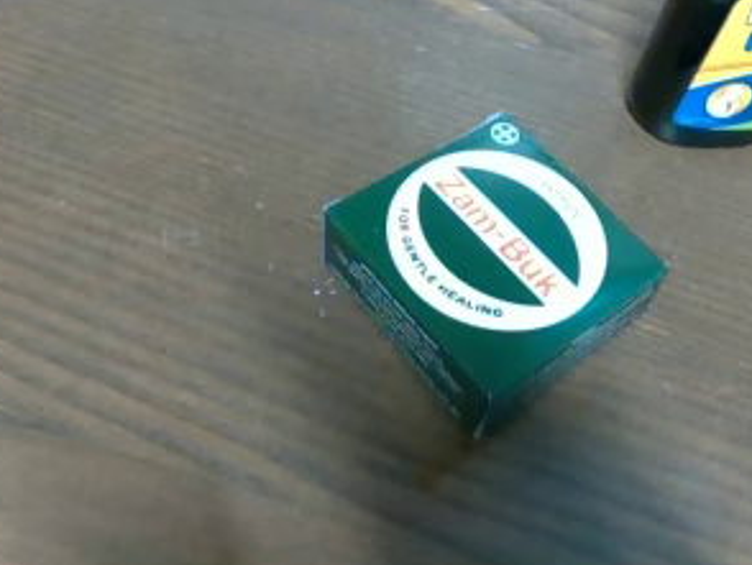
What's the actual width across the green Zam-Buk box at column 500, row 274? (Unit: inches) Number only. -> 2.6
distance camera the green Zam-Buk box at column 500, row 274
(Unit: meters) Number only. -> 0.204
